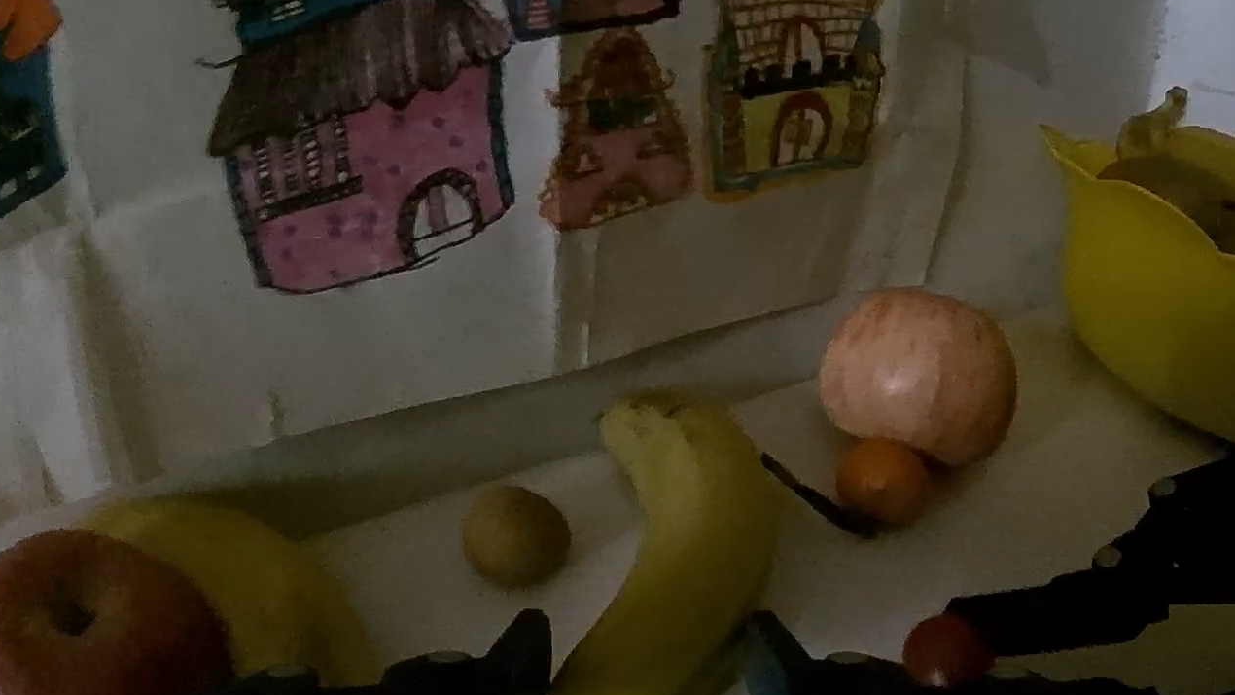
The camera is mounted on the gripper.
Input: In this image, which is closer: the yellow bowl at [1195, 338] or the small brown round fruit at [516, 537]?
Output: the small brown round fruit
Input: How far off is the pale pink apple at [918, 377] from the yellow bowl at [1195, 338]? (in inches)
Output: about 5.7 inches
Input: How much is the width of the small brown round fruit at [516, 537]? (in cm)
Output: about 3.0 centimetres
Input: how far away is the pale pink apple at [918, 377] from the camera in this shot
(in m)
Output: about 0.211 metres
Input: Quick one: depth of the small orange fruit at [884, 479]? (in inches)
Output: about 8.4 inches
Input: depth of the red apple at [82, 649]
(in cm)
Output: about 11.6 centimetres
